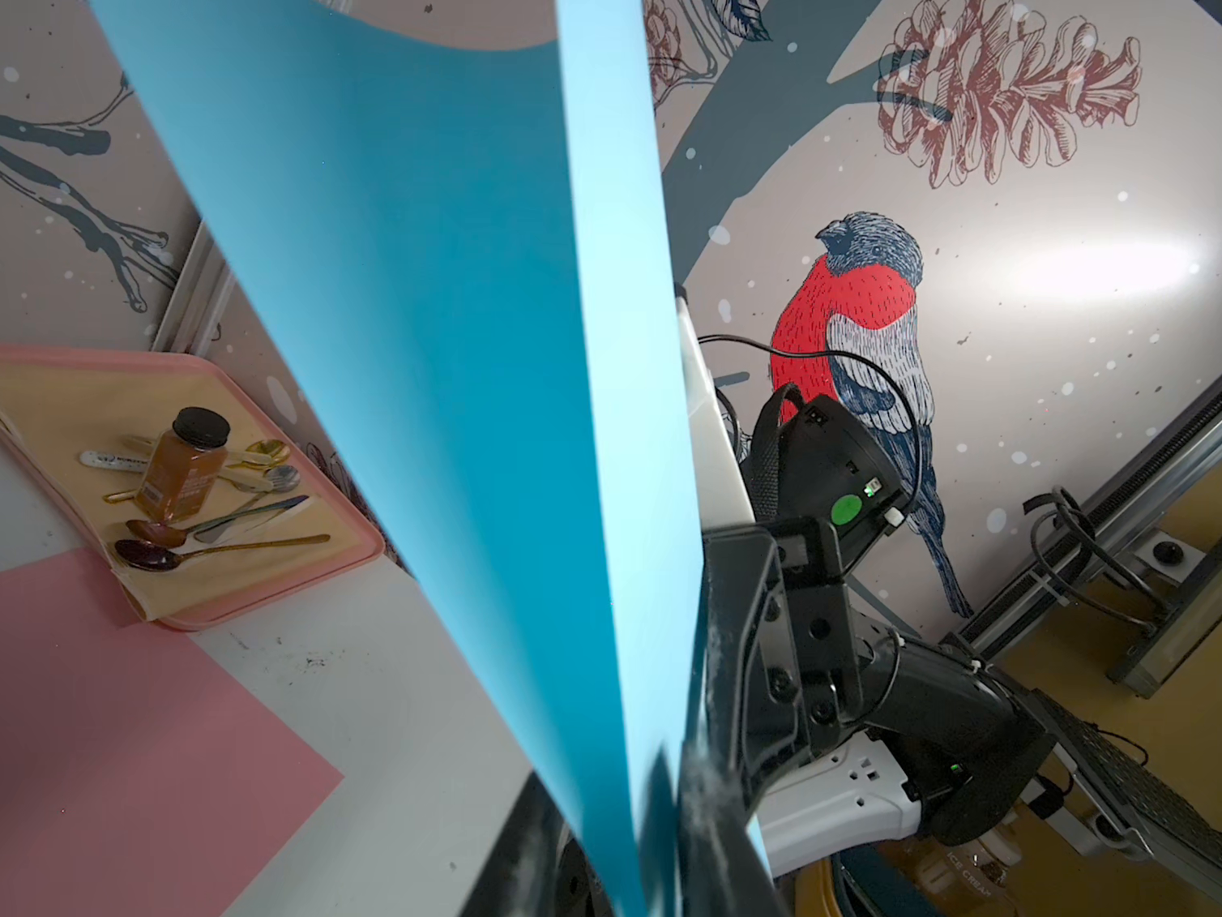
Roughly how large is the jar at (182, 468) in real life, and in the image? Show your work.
Physical span ≈ 11.4 cm
Edges: (156, 521), (212, 410)
Apparent span = sqrt((212 - 156)^2 + (521 - 410)^2) = 124 px
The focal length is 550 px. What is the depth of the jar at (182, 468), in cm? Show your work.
Distance = focal length * physical span / apparent span = 550 * 11.4 / 124 = 50.6 cm
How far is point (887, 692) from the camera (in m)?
0.308
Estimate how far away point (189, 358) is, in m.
0.725
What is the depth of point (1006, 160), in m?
0.548
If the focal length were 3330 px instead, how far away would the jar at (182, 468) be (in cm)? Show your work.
Distance = focal length * physical span / apparent span = 3330 * 11.4 / 124 = 306.1 cm
